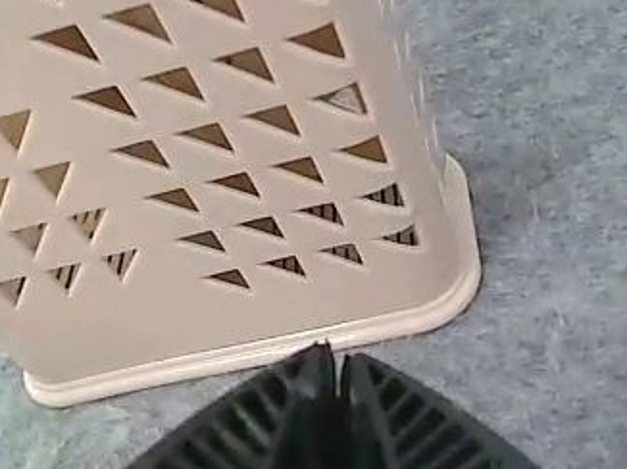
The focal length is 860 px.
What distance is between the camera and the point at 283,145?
0.19 m

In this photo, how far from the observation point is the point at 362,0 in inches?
6.85

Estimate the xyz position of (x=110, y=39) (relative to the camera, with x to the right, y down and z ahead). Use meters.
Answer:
(-0.040, -0.038, 0.175)

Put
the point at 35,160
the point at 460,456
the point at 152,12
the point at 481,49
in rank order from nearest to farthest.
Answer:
1. the point at 460,456
2. the point at 152,12
3. the point at 35,160
4. the point at 481,49

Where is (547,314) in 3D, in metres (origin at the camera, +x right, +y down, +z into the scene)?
(0.063, 0.022, 0.230)

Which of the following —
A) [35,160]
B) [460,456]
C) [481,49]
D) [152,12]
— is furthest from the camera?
[481,49]

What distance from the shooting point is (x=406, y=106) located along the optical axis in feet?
0.64

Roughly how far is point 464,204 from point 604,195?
0.04 metres

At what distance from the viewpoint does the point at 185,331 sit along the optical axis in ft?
0.81

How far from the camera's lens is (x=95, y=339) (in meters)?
0.25

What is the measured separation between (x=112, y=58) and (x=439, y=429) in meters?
0.11

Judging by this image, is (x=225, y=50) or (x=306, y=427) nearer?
(x=306, y=427)

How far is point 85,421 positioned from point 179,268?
6.8 cm

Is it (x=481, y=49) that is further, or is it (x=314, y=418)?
(x=481, y=49)

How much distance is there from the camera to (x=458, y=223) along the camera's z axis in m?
0.25

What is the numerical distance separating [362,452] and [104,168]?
0.358 ft

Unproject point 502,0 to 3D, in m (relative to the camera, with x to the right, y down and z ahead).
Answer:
(0.074, -0.091, 0.330)

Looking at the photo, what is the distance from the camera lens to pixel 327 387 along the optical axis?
12.6cm

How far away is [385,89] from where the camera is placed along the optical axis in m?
0.19

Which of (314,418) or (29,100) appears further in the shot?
(29,100)

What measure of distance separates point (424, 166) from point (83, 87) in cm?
7.9

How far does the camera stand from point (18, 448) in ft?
0.87
